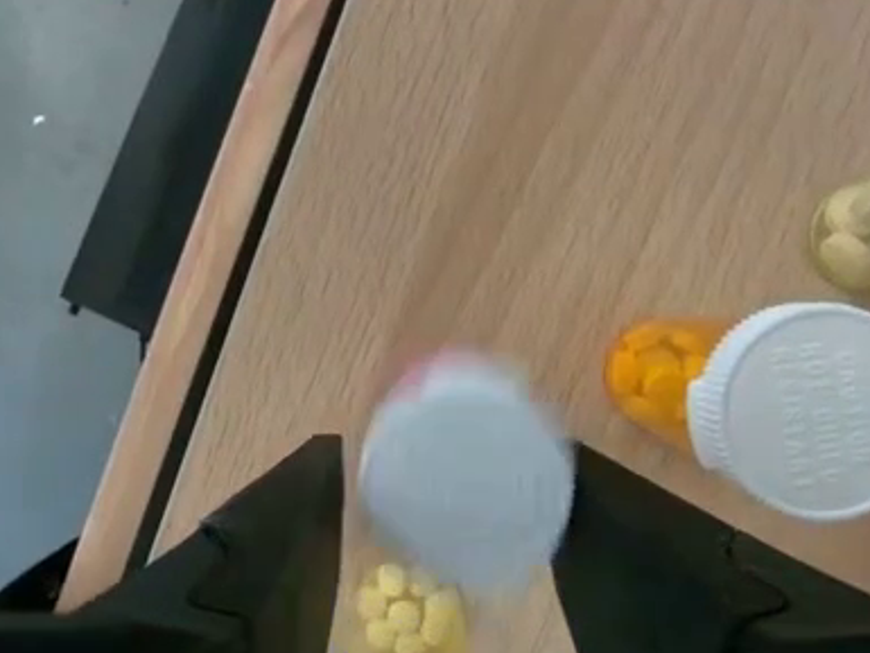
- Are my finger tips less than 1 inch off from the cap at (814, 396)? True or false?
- false
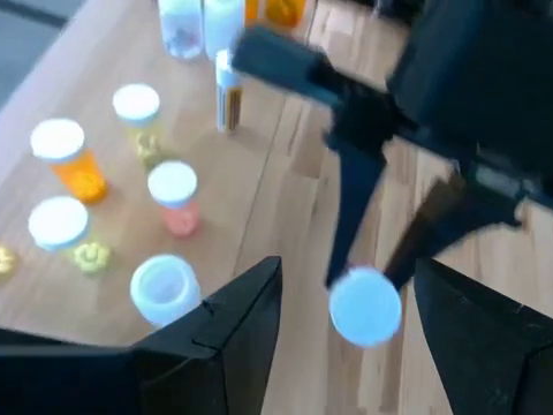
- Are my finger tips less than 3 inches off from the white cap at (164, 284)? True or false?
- false
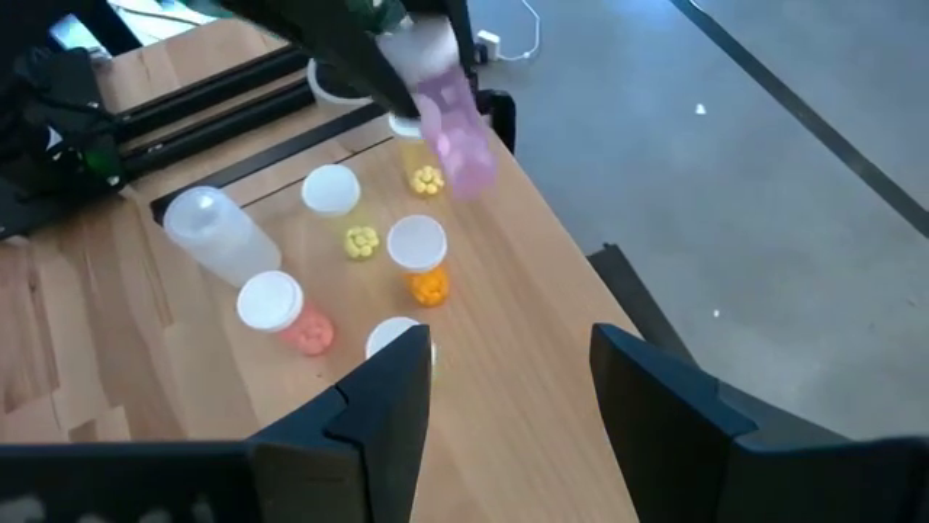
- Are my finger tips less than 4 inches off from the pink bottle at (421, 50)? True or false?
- false
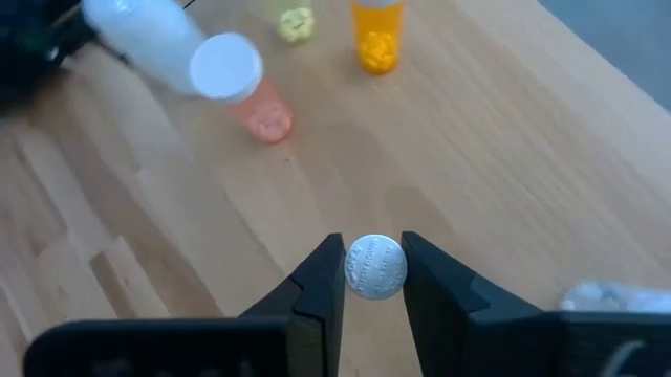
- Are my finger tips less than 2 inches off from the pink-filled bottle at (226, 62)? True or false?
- false
